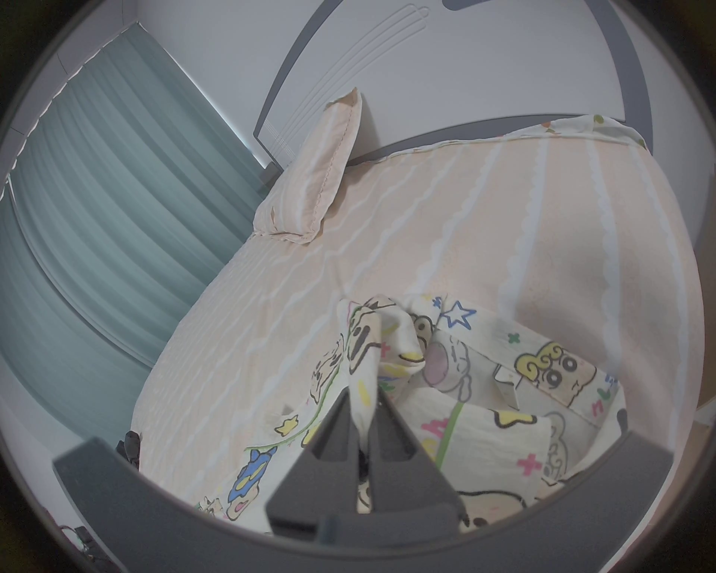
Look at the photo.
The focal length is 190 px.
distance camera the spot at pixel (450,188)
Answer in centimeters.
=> 23.6 cm.
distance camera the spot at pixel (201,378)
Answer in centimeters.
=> 29.1 cm.
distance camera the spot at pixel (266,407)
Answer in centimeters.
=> 16.5 cm.
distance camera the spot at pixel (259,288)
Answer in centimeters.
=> 37.2 cm.
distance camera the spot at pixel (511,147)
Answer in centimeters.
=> 21.6 cm.
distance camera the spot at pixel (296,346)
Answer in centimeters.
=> 19.9 cm.
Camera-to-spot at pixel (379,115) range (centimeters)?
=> 40.4 cm.
